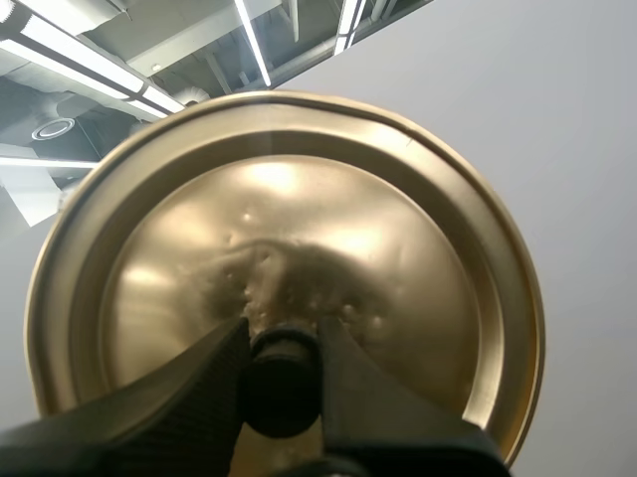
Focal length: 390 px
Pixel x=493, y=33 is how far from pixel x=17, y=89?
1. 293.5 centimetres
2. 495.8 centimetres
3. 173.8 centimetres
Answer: 1
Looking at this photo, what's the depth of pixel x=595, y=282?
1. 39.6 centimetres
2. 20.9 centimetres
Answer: 1
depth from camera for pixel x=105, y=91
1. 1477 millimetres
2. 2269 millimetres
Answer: 2
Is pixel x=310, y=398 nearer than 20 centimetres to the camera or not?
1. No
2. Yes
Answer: 2
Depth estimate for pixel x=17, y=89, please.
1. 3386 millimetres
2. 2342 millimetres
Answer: 2
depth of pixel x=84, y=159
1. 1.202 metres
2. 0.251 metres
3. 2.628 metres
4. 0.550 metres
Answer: 3
